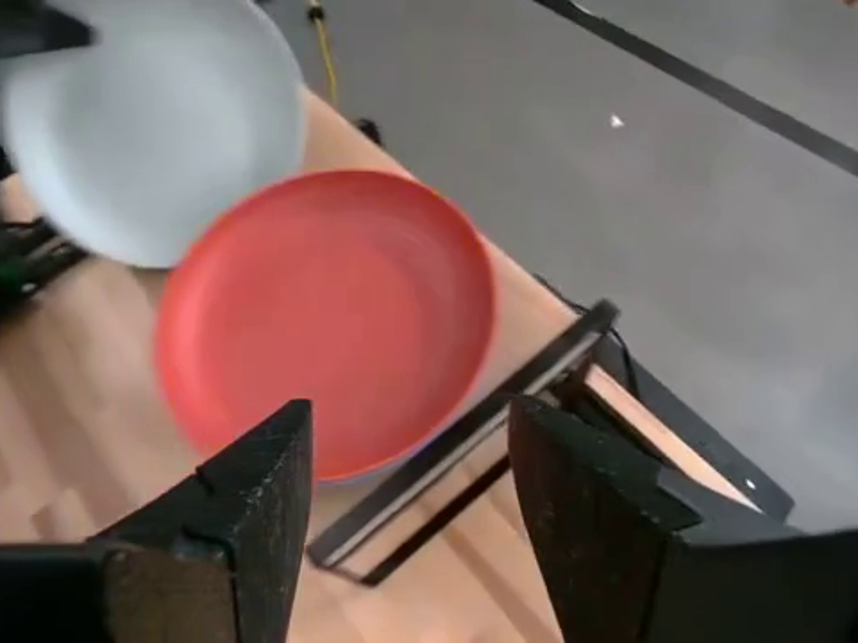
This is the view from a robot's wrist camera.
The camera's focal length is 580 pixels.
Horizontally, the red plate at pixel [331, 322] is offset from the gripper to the left.
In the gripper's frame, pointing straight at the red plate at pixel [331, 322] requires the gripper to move down.
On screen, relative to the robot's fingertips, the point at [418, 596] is lower.
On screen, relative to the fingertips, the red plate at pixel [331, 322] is higher.
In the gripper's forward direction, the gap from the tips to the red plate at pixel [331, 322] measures 8.8 in.
